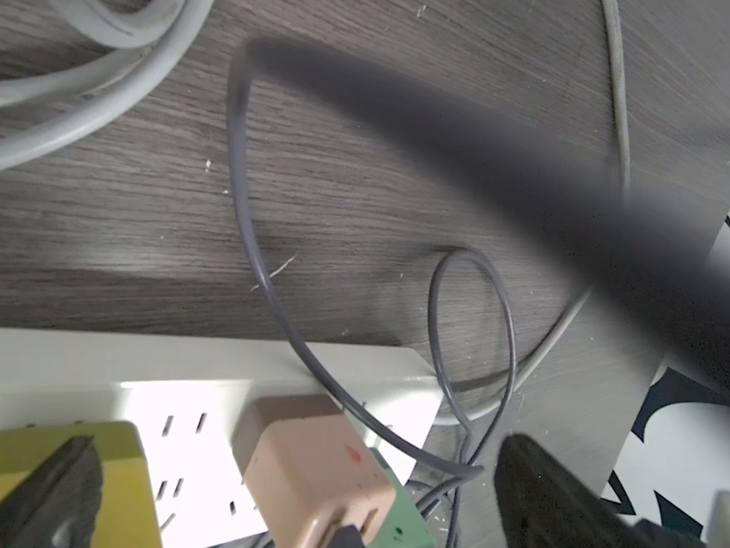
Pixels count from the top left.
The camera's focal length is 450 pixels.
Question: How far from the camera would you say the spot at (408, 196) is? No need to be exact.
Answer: 23 centimeters

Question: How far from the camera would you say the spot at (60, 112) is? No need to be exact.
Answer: 11 centimeters

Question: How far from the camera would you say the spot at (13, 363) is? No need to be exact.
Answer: 12 centimeters

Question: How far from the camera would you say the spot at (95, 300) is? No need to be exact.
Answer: 14 centimeters

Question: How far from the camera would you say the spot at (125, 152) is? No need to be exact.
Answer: 13 centimeters

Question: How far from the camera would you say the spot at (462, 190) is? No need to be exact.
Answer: 26 centimeters

